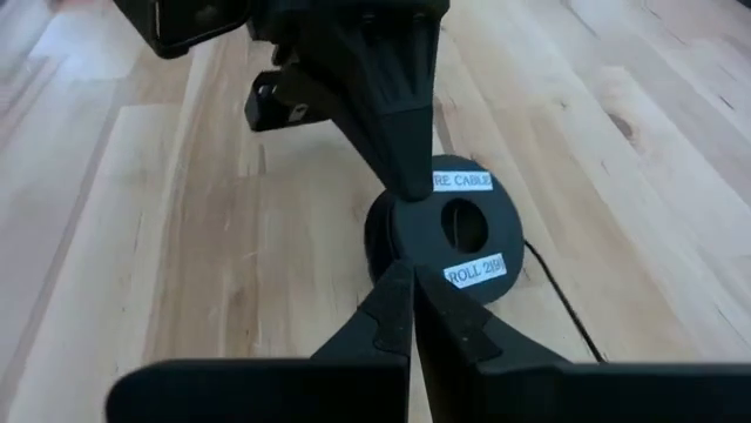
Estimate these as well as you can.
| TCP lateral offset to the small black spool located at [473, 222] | 3.5 cm right. |
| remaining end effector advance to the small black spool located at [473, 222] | 7.3 cm. |
